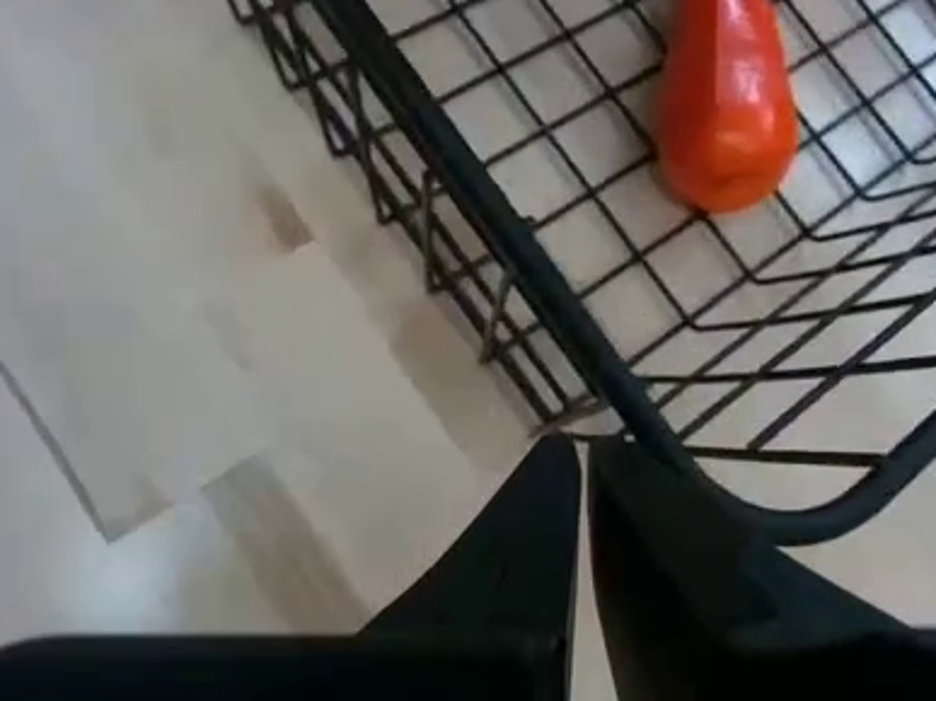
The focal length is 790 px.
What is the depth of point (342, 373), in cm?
22.3
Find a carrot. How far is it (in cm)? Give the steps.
Position in the image: (726, 54)
Edge pixels: (663, 64), (787, 64)
Size in the image = 787 - 663 = 124 px
Real size ≈ 3.7 cm
Distance from the camera = focal length * real size / size in the image = 790 * 3.7 / 124 = 23.6 cm
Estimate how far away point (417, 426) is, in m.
0.224
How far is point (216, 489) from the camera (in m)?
0.208
